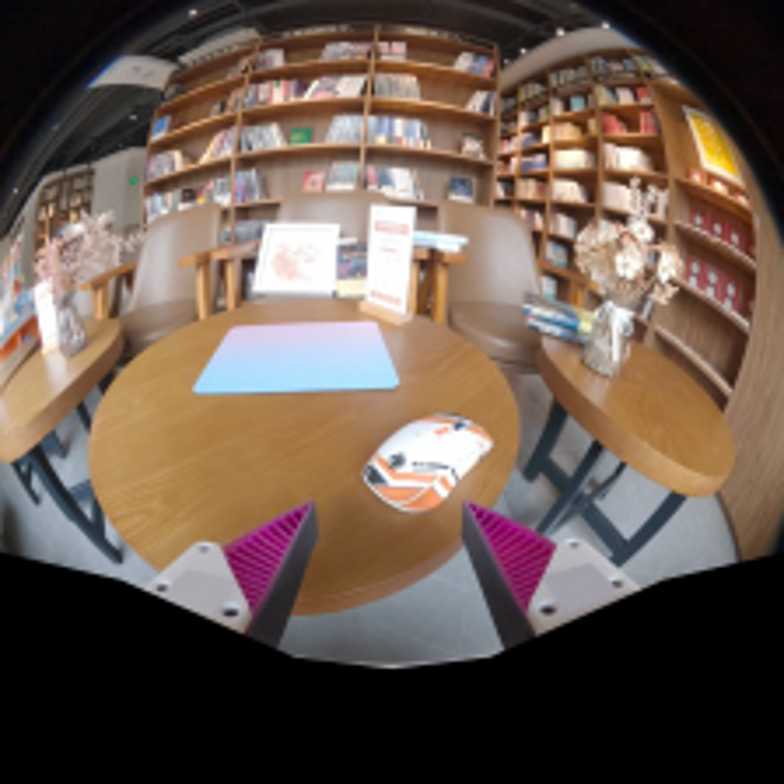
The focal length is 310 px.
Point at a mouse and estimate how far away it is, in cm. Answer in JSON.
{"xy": [421, 463], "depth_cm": 23.0}
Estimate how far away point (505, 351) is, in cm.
78.6
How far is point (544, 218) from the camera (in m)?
2.613
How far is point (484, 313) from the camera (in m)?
0.968
